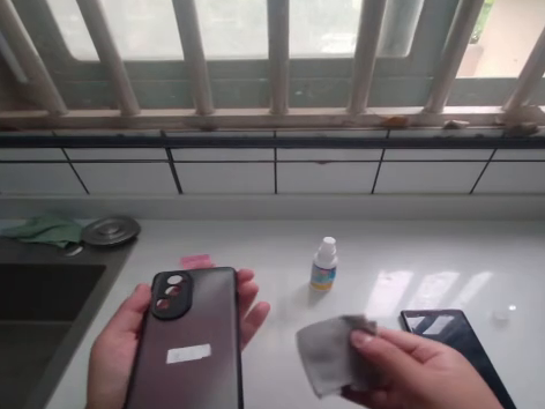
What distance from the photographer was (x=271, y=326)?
0.449 m

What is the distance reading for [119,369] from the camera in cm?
25.3

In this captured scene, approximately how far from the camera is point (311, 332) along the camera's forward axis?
0.290 metres

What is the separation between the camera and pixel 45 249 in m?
0.554

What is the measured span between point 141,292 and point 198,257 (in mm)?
216

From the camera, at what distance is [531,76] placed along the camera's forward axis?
1.482 feet

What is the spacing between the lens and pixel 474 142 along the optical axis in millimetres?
507

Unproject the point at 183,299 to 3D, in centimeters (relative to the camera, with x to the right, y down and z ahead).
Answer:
(-7.3, 10.4, 30.1)

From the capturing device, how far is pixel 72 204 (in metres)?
0.604

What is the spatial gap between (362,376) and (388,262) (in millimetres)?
269

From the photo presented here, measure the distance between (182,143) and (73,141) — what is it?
160mm

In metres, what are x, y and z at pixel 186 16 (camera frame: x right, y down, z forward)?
(-0.094, -0.272, 0.410)

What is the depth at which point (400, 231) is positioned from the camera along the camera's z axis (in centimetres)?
56.0

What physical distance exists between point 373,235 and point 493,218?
19.4 cm

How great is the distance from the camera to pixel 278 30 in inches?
16.25

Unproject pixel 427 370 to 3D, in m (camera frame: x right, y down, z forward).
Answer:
(0.104, 0.149, 0.247)
